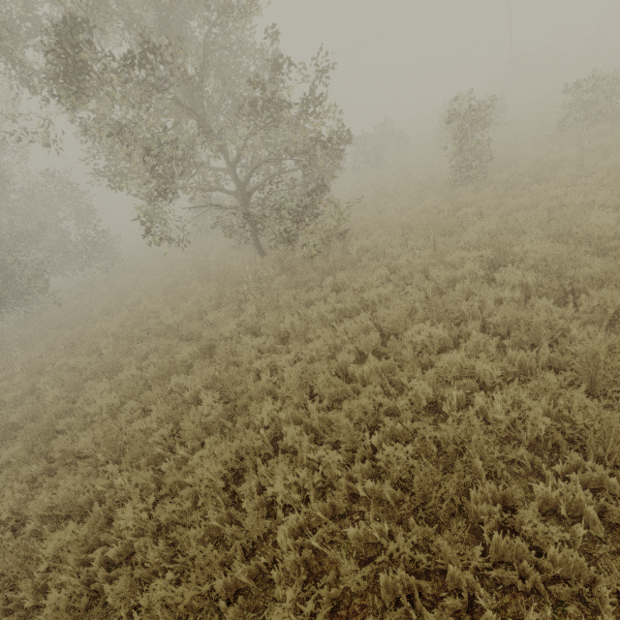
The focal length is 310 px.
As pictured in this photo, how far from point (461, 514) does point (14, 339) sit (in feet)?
65.9

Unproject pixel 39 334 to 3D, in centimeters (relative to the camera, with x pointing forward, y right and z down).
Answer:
(1382, -1207, 110)

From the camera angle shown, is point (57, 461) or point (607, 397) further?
point (57, 461)

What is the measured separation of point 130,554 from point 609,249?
9.36 m

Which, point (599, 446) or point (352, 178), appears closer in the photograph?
point (599, 446)

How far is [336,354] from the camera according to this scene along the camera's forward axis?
5.88 meters

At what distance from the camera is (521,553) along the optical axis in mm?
2734

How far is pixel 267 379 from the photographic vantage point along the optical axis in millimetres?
5980

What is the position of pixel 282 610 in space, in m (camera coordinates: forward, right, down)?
(2.66, -0.24, 2.58)

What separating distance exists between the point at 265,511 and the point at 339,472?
1025 millimetres

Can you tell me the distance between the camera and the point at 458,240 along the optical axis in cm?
831

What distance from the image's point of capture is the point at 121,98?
6.43m

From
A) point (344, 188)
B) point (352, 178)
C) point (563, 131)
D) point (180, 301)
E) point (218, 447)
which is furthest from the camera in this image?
point (352, 178)

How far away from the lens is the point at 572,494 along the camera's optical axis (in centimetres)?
299

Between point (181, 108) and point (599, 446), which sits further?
point (181, 108)

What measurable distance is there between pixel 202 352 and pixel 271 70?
755 centimetres

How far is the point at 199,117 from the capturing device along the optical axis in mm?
9062

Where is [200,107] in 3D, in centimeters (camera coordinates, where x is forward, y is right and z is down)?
(1019, -361, -667)

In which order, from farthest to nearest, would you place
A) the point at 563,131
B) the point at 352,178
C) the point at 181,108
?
1. the point at 352,178
2. the point at 563,131
3. the point at 181,108

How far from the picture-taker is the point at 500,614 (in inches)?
103

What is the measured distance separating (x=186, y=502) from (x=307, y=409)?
220 cm

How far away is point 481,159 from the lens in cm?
1137
